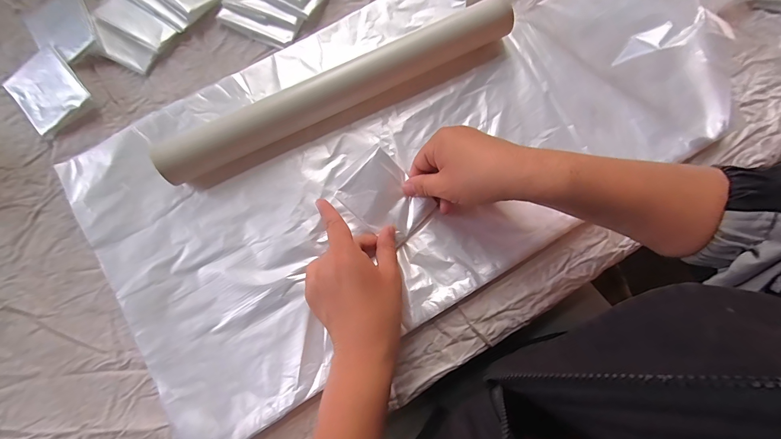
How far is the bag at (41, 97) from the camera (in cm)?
34.4
